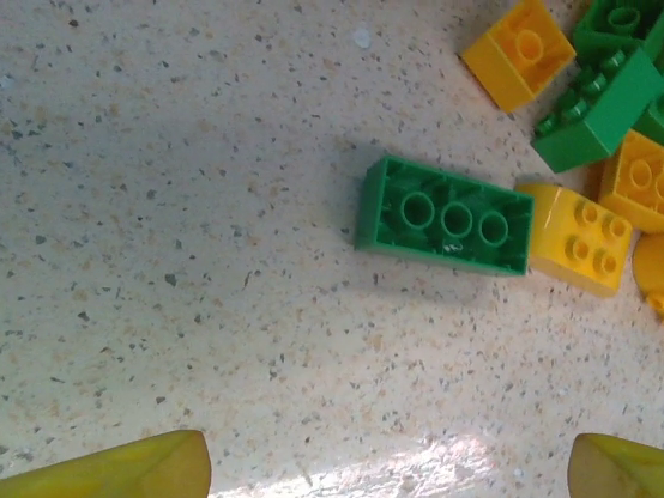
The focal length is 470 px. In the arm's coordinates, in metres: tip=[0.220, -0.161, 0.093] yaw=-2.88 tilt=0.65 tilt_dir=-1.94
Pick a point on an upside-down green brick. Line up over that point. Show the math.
Upside-down green brick: at (444, 218)
Where the gripper would land: (295, 389)
Error right in the image ≈ 0.052 m
Error up in the image ≈ 0.063 m
Image right, in the arm's axes = (cos(yaw), sin(yaw)) = (cos(-2.88), sin(-2.88)) = (-0.966, -0.259)
Image up, in the arm's axes = (-sin(yaw), cos(yaw)) = (0.259, -0.966)
Move = error right × image right + error up × image up = 0.052 × (-0.966, -0.259) + 0.063 × (0.259, -0.966) = (-0.034, -0.074) m
New position = tip + move = (0.220, -0.161) + (-0.034, -0.074) = (0.186, -0.235) m
Distance to move = √((-0.034)² + (-0.074)²) = 0.081 m
Already lined up (within 0.02 m)? 0.081 ≥ 0.02, so no
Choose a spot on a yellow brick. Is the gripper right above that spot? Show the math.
Yellow brick: at (579, 237)
Where the gripper would land: (295, 389)
Error right in the image ≈ 0.113 m
Error up in the image ≈ 0.059 m
Image right, in the arm's axes = (cos(yaw), sin(yaw)) = (cos(-2.88), sin(-2.88)) = (-0.966, -0.259)
Image up, in the arm's axes = (-sin(yaw), cos(yaw)) = (0.259, -0.966)
Move = error right × image right + error up × image up = 0.113 × (-0.966, -0.259) + 0.059 × (0.259, -0.966) = (-0.094, -0.086) m
New position = tip + move = (0.220, -0.161) + (-0.094, -0.086) = (0.126, -0.247) m
Distance to move = √((-0.094)² + (-0.086)²) = 0.127 m
Lined up (within 0.02 m)? 0.127 ≥ 0.02, so no
